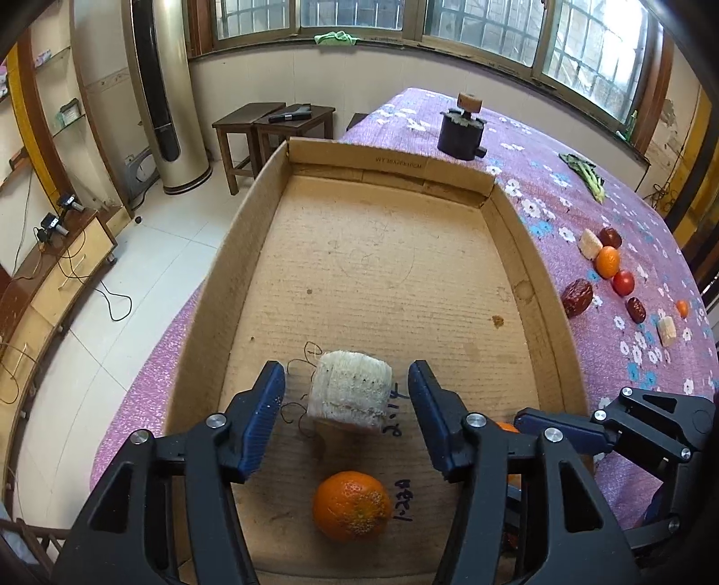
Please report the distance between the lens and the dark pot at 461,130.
292mm
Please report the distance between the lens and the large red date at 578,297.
170mm
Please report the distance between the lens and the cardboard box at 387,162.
228mm
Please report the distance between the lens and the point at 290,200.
218mm
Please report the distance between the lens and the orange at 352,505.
82mm
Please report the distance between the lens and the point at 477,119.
301mm
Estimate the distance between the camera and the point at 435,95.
538mm
